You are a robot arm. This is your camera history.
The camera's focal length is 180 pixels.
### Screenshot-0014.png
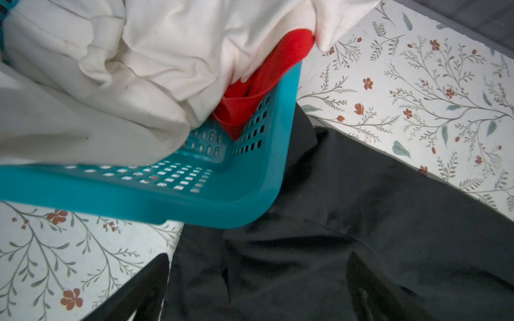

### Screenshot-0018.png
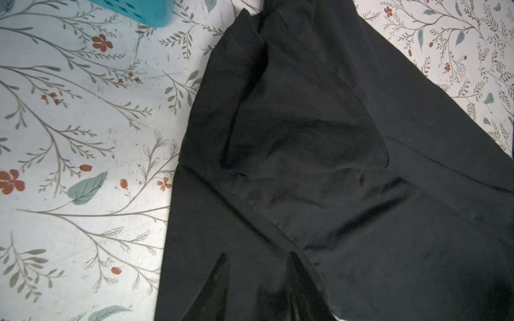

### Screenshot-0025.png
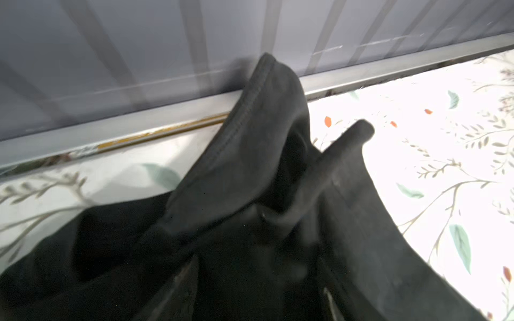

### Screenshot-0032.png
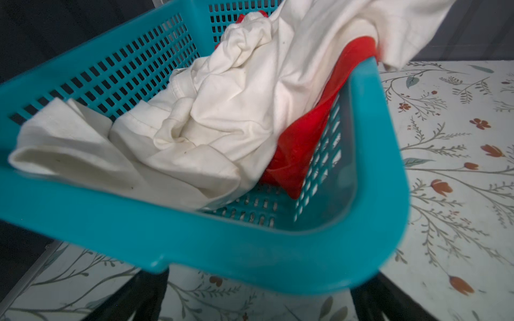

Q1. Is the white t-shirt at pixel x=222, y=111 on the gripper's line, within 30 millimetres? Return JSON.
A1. {"value": false}

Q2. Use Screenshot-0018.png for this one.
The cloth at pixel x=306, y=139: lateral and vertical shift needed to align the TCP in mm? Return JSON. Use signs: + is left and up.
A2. {"left_mm": -52, "up_mm": 23}

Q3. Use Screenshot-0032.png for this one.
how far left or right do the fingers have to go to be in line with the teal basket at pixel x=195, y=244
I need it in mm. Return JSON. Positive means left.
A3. {"left_mm": 16}

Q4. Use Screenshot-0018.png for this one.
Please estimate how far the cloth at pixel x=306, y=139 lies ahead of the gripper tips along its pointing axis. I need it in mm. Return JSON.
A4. {"value_mm": 112}

